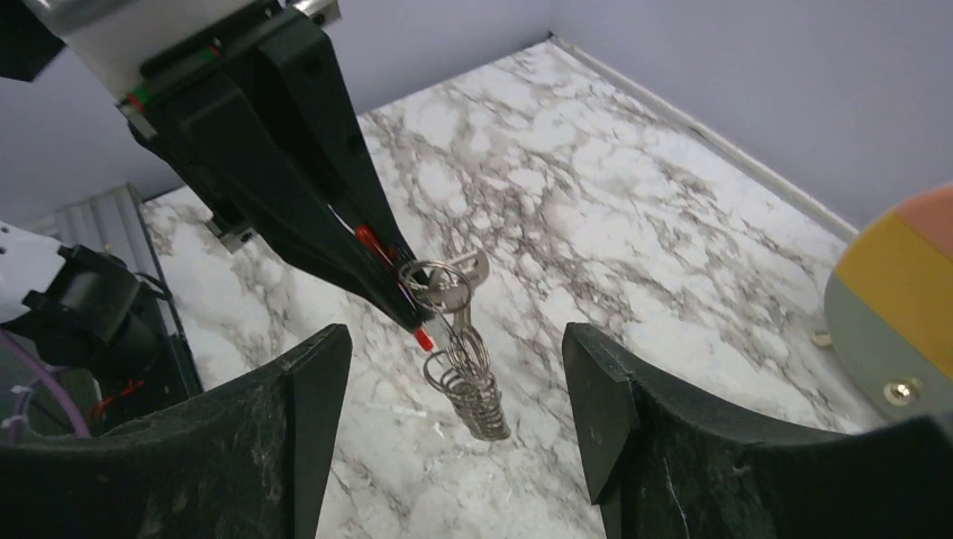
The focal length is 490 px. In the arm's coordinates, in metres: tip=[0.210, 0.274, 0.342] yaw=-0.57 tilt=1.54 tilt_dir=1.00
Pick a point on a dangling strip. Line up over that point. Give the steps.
Dangling strip: at (478, 393)
Spot straight below the gripper: (475, 535)
Error right in the image ≈ 0.006 m
Error up in the image ≈ 0.005 m
Image right, in the arm's axes = (cos(yaw), sin(yaw)) = (cos(-0.57), sin(-0.57)) = (0.842, -0.540)
Image up, in the arm's axes = (-sin(yaw), cos(yaw)) = (0.540, 0.842)
Move = error right × image right + error up × image up = 0.006 × (0.842, -0.540) + 0.005 × (0.540, 0.842) = (0.008, 0.001) m
Target = tip + move = (0.210, 0.274) + (0.008, 0.001) = (0.218, 0.275) m
Length of the move = √(0.008² + 0.001²) = 0.008 m
Lined up before moving (within 0.02 m)? 0.008 < 0.02, so yes
